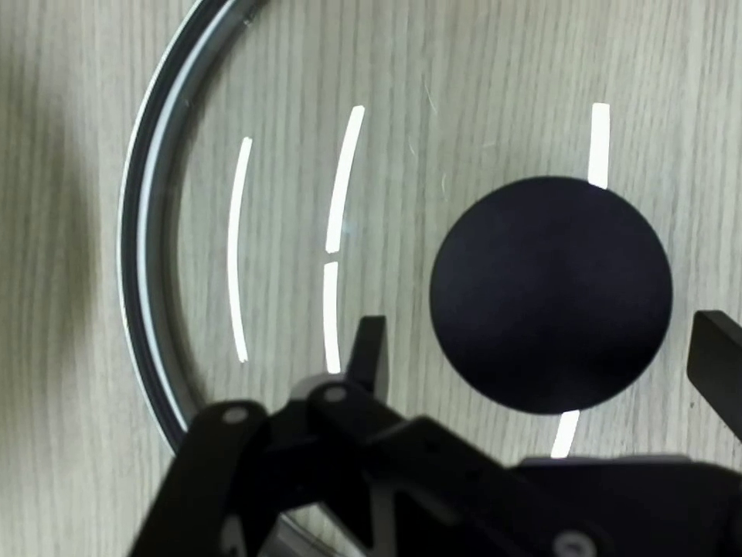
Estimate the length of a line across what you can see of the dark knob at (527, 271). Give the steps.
Actual size ≈ 5.7 cm
Edges: (464, 212), (639, 377)
Apparent size = √((639 − 464)² + (377 − 212)²) = 241 px
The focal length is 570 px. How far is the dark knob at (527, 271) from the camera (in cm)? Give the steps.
Depth = focal length × actual size ÷ apparent size = 570 × 5.7 ÷ 241 = 13.5 cm
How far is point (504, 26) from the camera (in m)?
0.19
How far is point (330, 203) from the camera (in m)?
0.20
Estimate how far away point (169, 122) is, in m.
0.19
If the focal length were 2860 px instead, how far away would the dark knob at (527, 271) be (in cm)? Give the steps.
Depth = focal length × actual size ÷ apparent size = 2860 × 5.7 ÷ 241 = 67.6 cm
